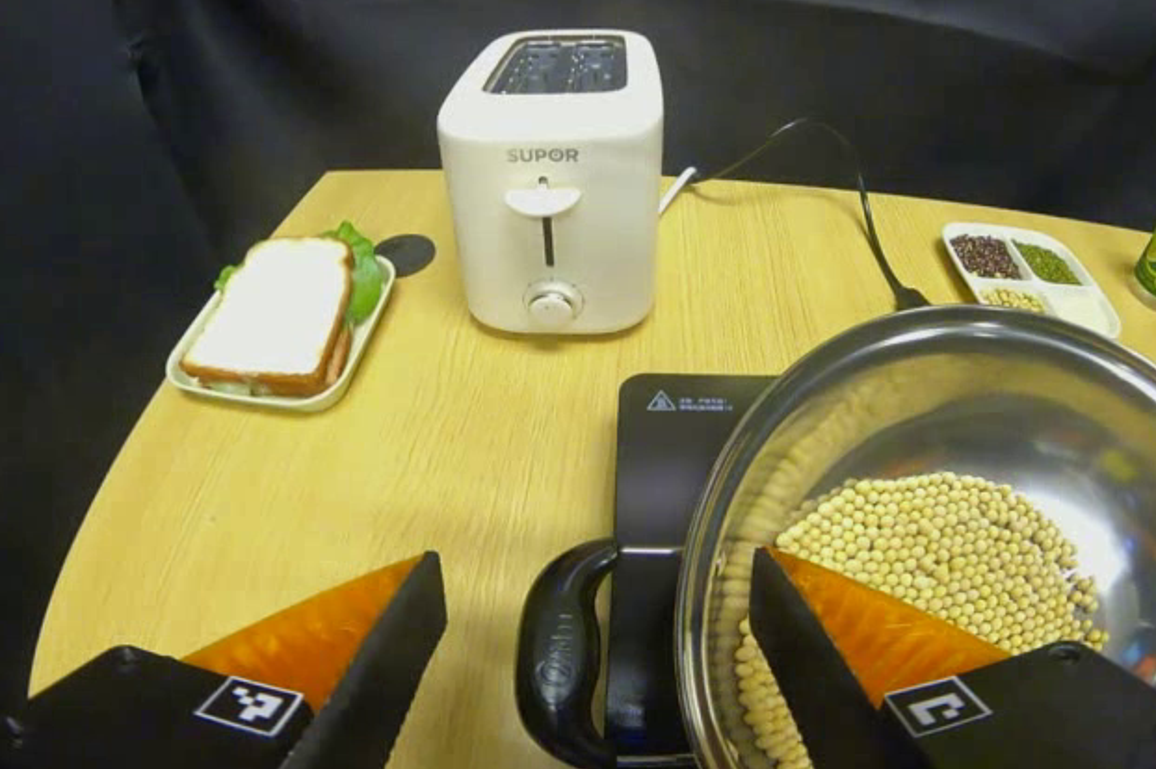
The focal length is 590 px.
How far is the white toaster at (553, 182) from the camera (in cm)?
29.2
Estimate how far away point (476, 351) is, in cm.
34.5
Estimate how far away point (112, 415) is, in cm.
45.6
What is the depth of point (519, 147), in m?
0.262
